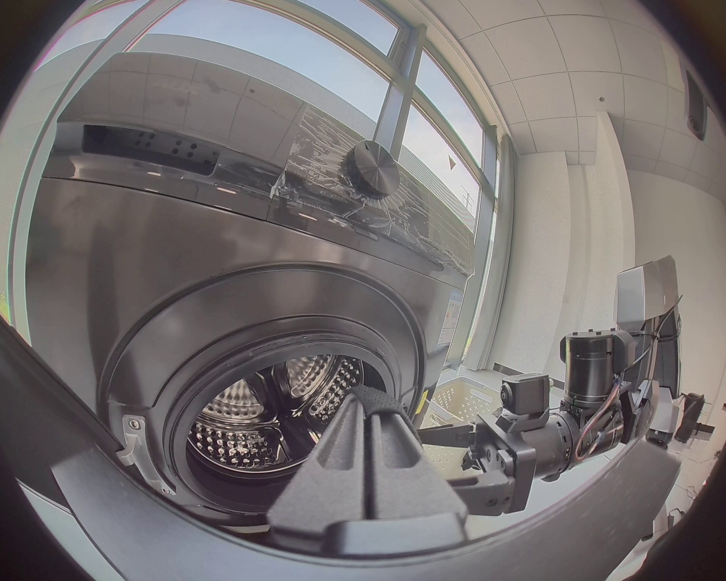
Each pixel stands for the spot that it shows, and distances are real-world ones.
[request] What distance is there between point (203, 300) and point (237, 310)?
[reply] Approximately 2.7 cm
[request] How far into the scene is point (198, 326), counting from the camera?
[reply] Approximately 12.3 cm
[request] How far away does point (237, 310) sit from the point where this was shot?
[reply] Approximately 14.1 cm
[request] Is it point (203, 300) or point (356, 180) that's closer to the camera?
[reply] Point (203, 300)
[request] Need to know how much deeper point (499, 170) is than point (289, 407).
[reply] Approximately 139.3 cm
[request] What's the 3D distance point (378, 368) to point (499, 170)?
[reply] Approximately 283.3 cm
[request] What's the depth to point (378, 368)?
[reply] Approximately 25.0 cm
